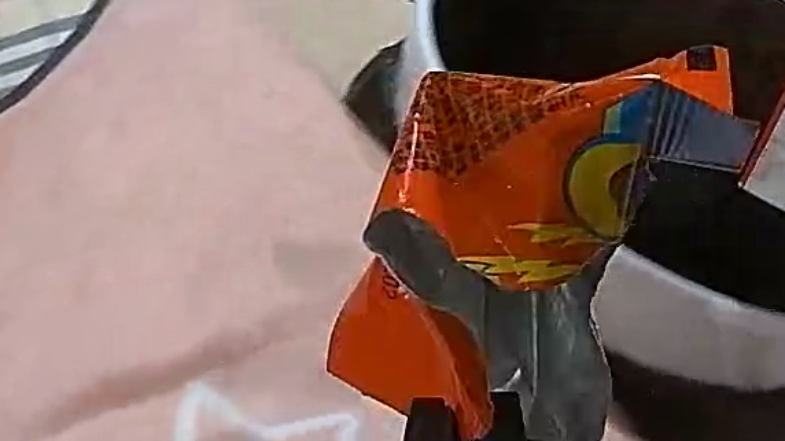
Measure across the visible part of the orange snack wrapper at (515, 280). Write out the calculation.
Physical span ≈ 5.1 cm
Endpoints: (457, 422), (599, 78)
Apparent span = √((599 - 457)² + (422 - 78)²) = 372 px
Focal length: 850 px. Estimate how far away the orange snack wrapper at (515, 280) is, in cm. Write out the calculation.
Distance from the camera = focal length × physical span / apparent span = 850 × 5.1 / 372 = 11.7 cm
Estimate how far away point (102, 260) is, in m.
0.205
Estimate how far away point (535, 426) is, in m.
0.119
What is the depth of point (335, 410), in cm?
19.2
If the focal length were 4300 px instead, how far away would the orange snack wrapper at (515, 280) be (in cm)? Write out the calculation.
Distance from the camera = focal length × physical span / apparent span = 4300 × 5.1 / 372 = 59.0 cm
